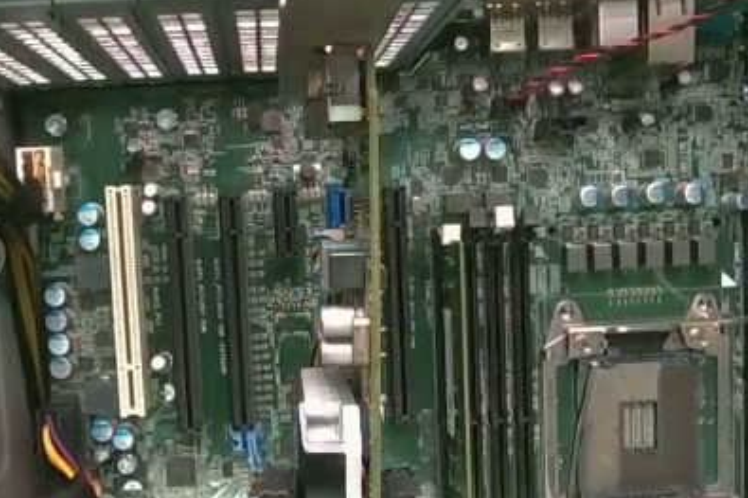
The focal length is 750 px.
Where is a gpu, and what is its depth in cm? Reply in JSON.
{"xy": [332, 449], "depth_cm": 13.2}
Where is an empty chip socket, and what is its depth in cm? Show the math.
Pixel: (639, 430)
Edge pixels: (540, 429), (731, 423)
Size in pixels = sqrt((731 - 540)**2 + (429 - 423)**2) = 191 px
True size ~ 7.9 cm
Distance from the camera = focal length * true size / size in pixels = 750 * 7.9 / 191 = 31.0 cm
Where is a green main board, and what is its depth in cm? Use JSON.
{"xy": [201, 182], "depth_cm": 28.6}
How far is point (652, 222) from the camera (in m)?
0.293
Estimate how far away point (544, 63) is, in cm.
28.6
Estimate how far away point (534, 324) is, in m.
0.293
